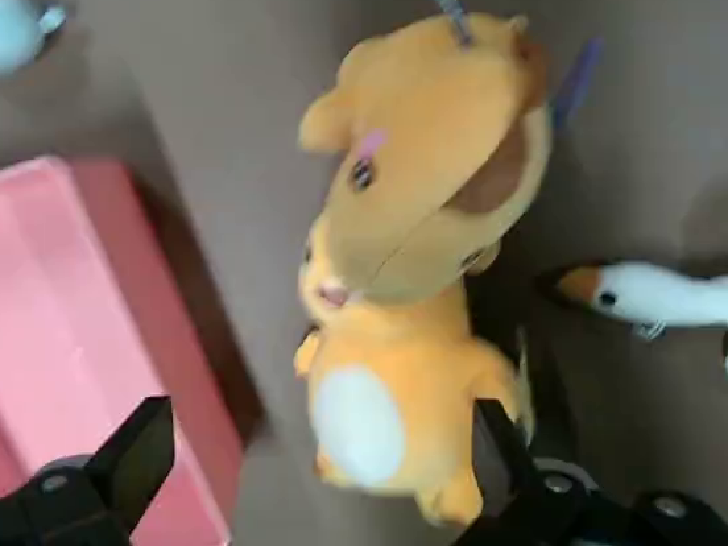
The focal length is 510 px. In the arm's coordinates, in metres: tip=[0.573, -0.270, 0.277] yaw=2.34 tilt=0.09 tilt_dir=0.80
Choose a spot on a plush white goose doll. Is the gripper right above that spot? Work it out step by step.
Plush white goose doll: at (648, 296)
Where the gripper would land: (340, 288)
Offset right in the image ≈ 0.241 m
Offset up in the image ≈ -0.050 m
Image right, in the arm's axes = (cos(yaw), sin(yaw)) = (cos(2.34), sin(2.34)) = (-0.696, 0.718)
Image up, in the arm's axes = (-sin(yaw), cos(yaw)) = (-0.718, -0.696)
Move = offset right × image right + offset up × image up = 0.241 × (-0.696, 0.718) + (-0.050) × (-0.718, -0.696) = (-0.132, 0.208) m
Target = tip + move = (0.573, -0.270) + (-0.132, 0.208) = (0.441, -0.062) m
Length of the move = √((-0.132)² + 0.208²) = 0.246 m
Lined up (within 0.02 m)? 0.246 ≥ 0.02, so no
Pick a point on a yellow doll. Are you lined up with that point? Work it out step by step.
Yellow doll: at (396, 375)
Where the gripper would land: (340, 288)
Offset right in the image ≈ 0.035 m
Offset up in the image ≈ -0.081 m
Image right, in the arm's axes = (cos(yaw), sin(yaw)) = (cos(2.34), sin(2.34)) = (-0.696, 0.718)
Image up, in the arm's axes = (-sin(yaw), cos(yaw)) = (-0.718, -0.696)
Move = offset right × image right + offset up × image up = 0.035 × (-0.696, 0.718) + (-0.081) × (-0.718, -0.696) = (0.034, 0.082) m
Target = tip + move = (0.573, -0.270) + (0.034, 0.082) = (0.607, -0.188) m
Length of the move = √(0.034² + 0.082²) = 0.089 m
Lined up (within 0.02 m)? 0.089 ≥ 0.02, so no
